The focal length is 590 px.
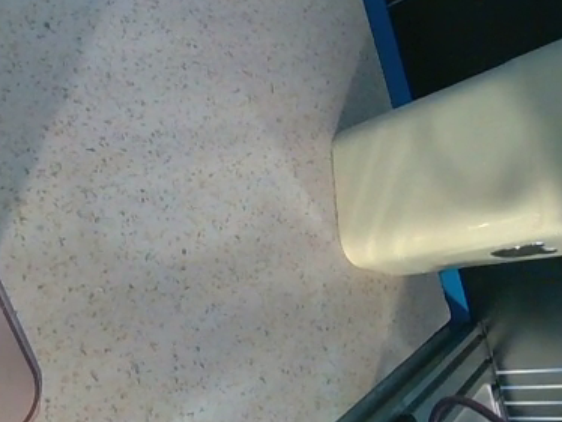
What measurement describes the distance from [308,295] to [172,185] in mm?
144

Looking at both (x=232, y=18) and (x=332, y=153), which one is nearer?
(x=232, y=18)

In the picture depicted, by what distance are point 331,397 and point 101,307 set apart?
0.210m

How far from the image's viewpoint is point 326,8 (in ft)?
1.830

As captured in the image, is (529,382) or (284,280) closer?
(284,280)

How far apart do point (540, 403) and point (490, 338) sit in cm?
8.4

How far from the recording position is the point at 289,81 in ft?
1.571

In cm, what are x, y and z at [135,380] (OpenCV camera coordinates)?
(-7.6, 8.9, 29.5)

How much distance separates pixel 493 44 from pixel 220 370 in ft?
1.518

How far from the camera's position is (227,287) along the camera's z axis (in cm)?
36.7

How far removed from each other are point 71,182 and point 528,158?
28.8cm

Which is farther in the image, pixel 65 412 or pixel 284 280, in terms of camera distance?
pixel 284 280

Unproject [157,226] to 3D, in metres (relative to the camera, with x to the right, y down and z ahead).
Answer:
(-0.072, 0.009, 0.332)

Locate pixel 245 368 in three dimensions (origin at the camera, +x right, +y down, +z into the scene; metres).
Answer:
(-0.022, 0.099, 0.363)

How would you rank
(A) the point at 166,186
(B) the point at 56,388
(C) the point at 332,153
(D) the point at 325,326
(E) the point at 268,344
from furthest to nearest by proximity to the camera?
(C) the point at 332,153
(D) the point at 325,326
(E) the point at 268,344
(A) the point at 166,186
(B) the point at 56,388

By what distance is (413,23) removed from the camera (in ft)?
2.219

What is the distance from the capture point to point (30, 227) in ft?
0.878

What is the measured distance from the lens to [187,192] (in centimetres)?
35.8

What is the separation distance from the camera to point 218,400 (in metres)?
0.339

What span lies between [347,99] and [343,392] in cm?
26.1

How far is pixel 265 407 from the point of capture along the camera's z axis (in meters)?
0.370

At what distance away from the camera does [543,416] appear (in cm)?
65.7

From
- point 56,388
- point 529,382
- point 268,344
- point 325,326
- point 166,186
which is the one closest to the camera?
point 56,388
